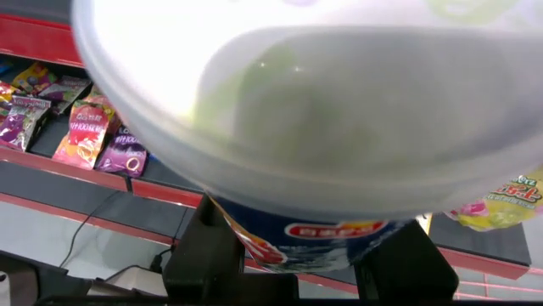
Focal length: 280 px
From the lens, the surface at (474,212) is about 548 millimeters away.
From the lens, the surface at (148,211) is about 1023 millimeters away.
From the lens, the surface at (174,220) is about 1008 millimeters away.
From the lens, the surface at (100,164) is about 664 millimeters away.
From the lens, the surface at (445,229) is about 595 millimeters away.
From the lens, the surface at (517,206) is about 516 millimeters away.
